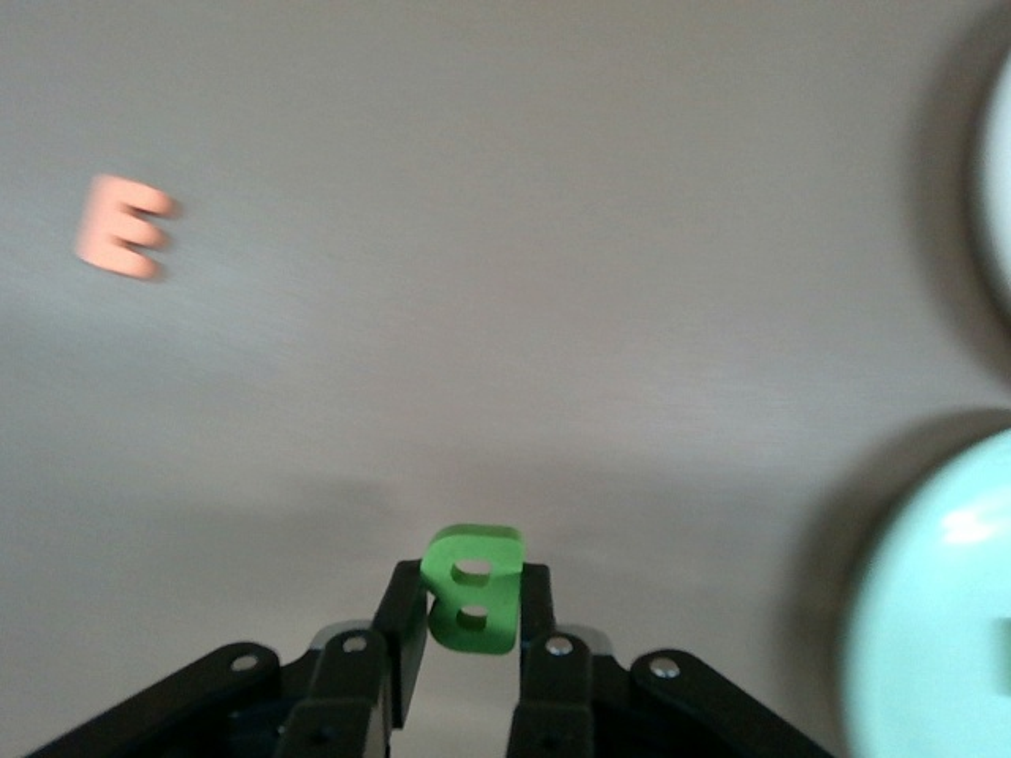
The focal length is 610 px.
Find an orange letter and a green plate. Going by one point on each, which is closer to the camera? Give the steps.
Orange letter: at (122, 225), depth ≈ 21.0 cm
Green plate: at (932, 618), depth ≈ 23.3 cm
Comparison: 21.0 < 23.3
Answer: orange letter
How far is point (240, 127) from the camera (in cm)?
22.0
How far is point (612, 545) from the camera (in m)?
0.231
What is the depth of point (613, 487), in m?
0.231
